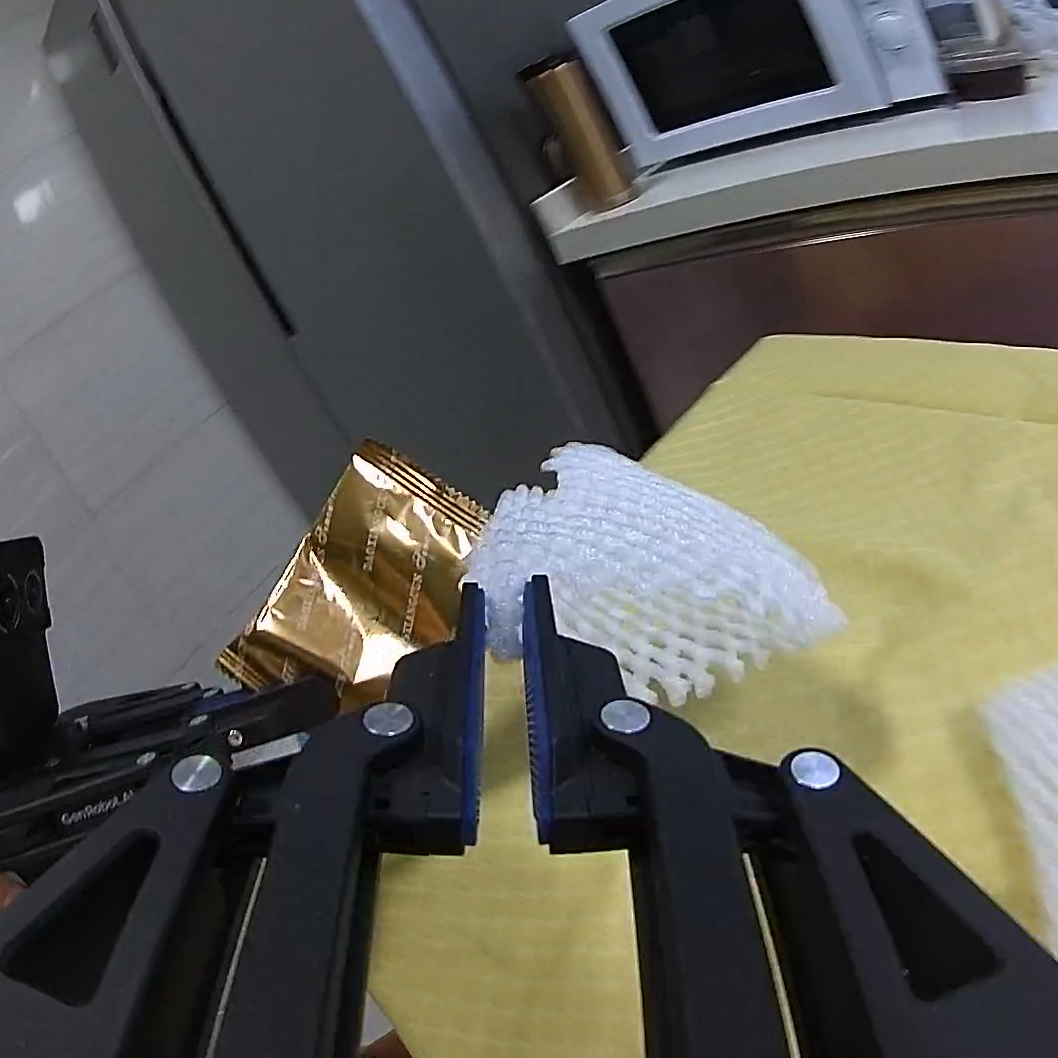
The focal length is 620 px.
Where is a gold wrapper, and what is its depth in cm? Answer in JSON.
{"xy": [368, 590], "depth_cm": 20.6}
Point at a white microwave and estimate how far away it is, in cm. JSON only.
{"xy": [801, 26], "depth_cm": 52.5}
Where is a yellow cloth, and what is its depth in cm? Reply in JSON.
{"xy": [962, 491], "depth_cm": 22.0}
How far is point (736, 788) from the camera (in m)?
0.070
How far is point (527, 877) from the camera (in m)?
0.181
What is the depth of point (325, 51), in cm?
58.6
